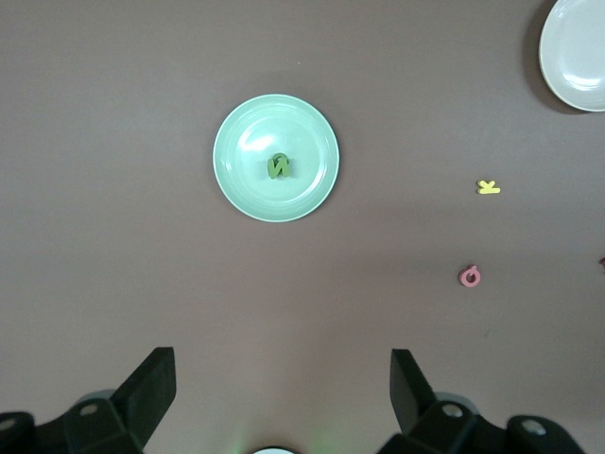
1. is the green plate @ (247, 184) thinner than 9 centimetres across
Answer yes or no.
No
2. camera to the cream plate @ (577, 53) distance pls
56.6 centimetres
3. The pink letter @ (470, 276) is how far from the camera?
63.7 centimetres
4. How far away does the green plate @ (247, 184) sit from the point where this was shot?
60.9 centimetres
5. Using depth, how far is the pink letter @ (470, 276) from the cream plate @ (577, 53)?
38.7 centimetres
